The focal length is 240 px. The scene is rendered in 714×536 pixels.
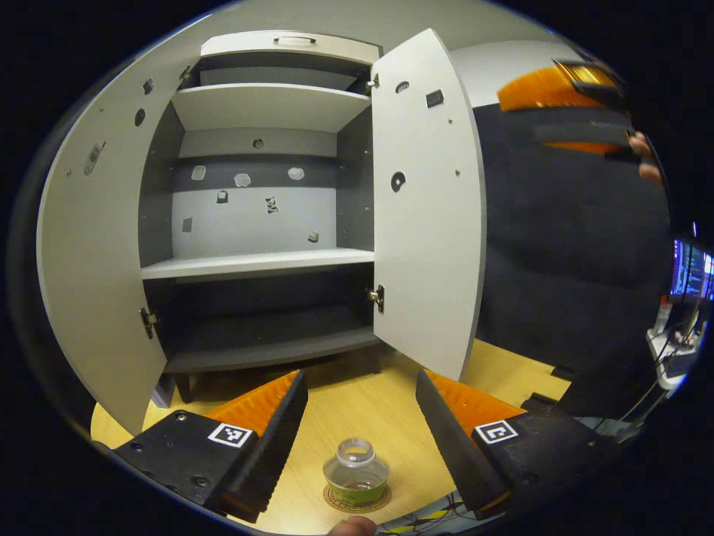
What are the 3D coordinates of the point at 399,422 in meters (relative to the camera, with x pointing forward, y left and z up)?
(0.357, -0.080, -0.332)

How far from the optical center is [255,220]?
0.61 m

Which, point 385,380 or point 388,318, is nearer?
point 388,318

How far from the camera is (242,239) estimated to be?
0.60 meters

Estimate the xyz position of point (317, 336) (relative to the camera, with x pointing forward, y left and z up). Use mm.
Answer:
(504, 87, -174)

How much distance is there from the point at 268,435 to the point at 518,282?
1.10 meters

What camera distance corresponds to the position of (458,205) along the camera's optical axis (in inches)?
11.03

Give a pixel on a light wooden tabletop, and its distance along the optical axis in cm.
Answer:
(346, 402), 42.2 cm

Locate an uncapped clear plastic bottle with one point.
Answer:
[355, 472]

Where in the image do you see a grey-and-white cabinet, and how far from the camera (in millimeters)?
(256,223), 612 millimeters

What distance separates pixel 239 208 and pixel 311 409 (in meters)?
0.59

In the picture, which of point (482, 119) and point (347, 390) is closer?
point (347, 390)

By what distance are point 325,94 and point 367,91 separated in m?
0.11

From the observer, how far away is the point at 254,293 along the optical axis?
620mm

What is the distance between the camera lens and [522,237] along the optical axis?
2.841ft

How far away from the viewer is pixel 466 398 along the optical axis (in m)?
0.10

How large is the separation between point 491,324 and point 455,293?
0.77 meters

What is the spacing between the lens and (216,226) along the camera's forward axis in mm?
554

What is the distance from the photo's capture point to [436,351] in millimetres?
332

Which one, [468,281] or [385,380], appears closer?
[468,281]
